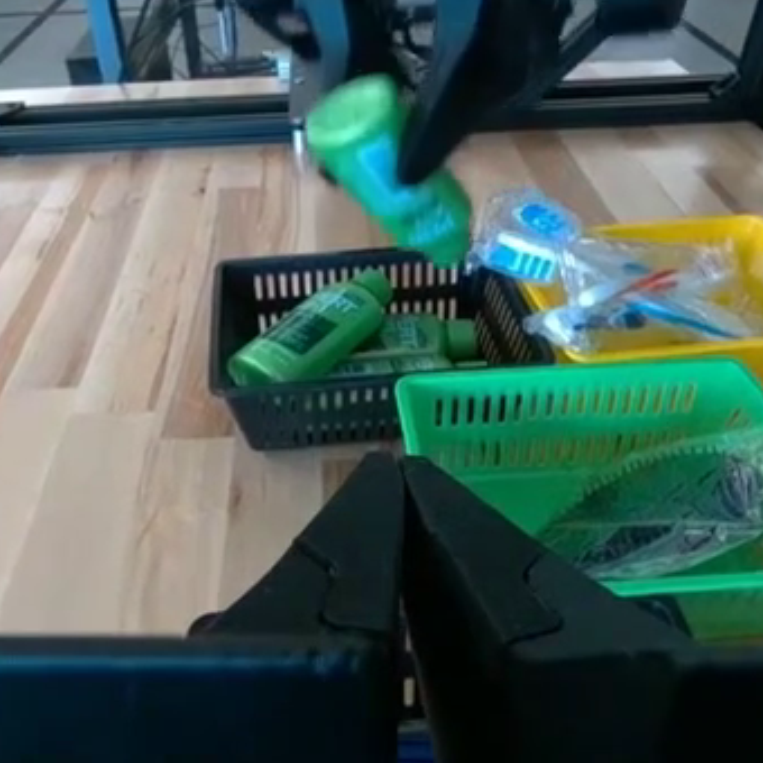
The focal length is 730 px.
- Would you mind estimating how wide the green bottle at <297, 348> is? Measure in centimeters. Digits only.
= 3.5
